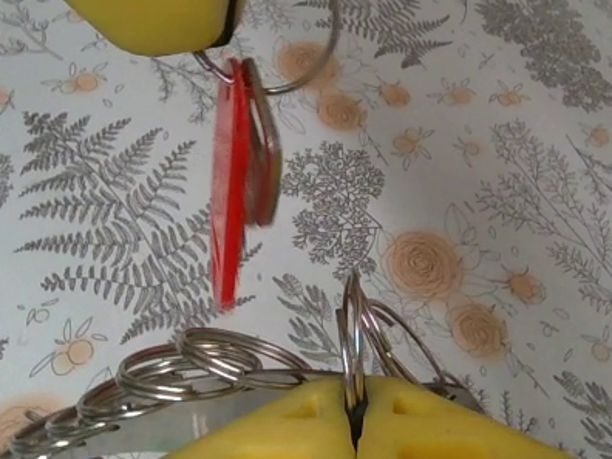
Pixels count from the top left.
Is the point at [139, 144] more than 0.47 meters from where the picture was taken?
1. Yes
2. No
2
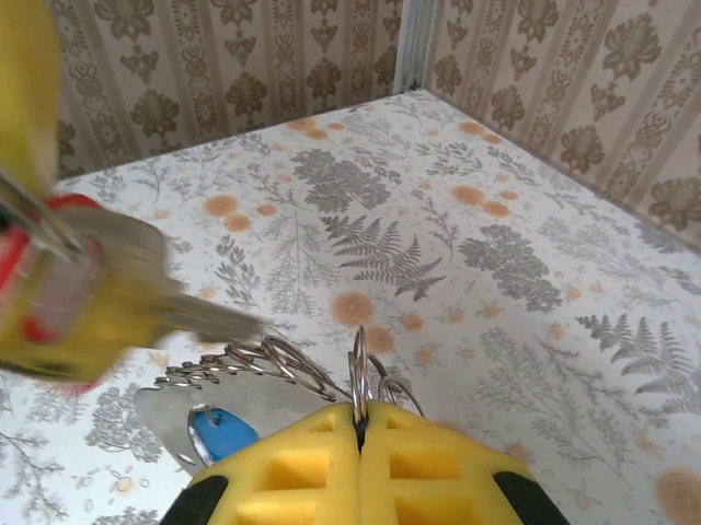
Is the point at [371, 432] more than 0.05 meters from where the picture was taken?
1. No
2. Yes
2
